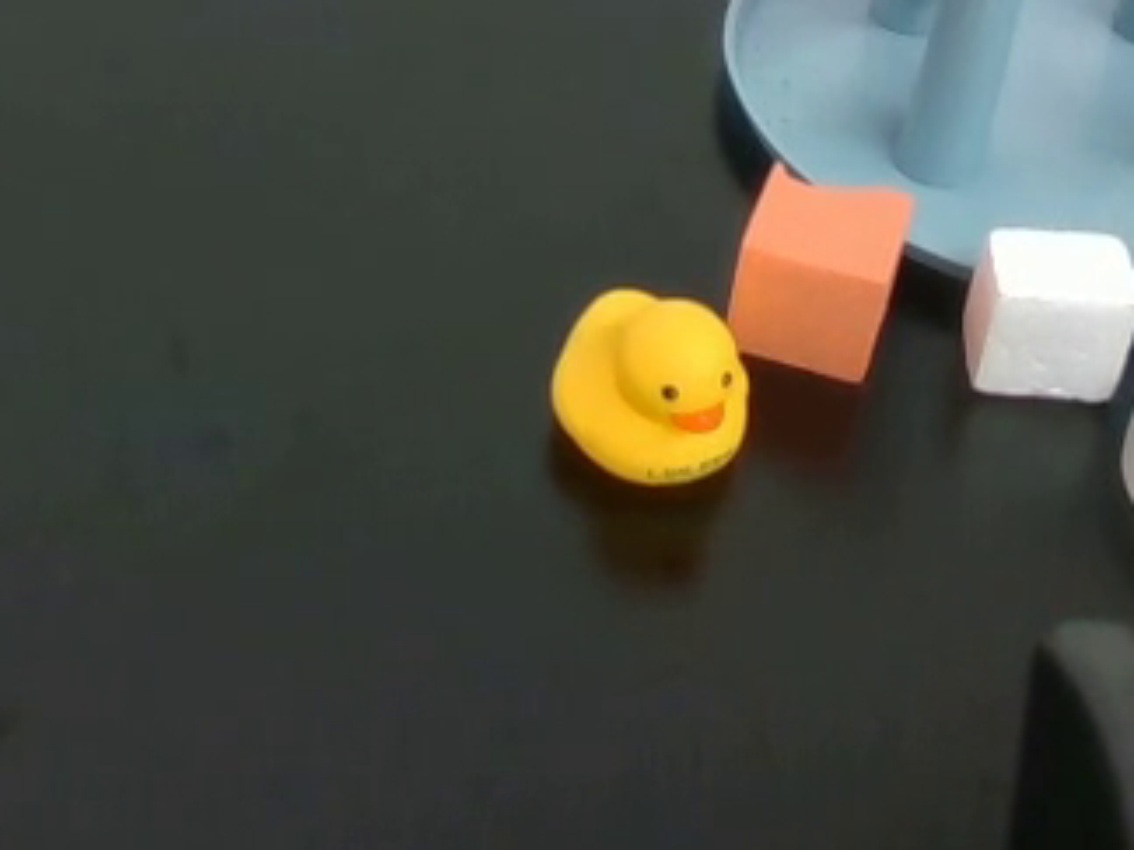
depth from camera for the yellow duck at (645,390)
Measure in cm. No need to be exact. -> Looks like 49cm.
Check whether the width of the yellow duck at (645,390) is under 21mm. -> No.
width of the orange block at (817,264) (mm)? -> Best guess: 36mm.
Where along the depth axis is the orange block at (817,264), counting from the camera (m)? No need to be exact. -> It's roughly 0.52m from the lens.
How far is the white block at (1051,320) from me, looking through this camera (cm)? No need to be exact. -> I'd say 51cm.
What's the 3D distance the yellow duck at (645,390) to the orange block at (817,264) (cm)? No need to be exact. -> Just about 6cm.
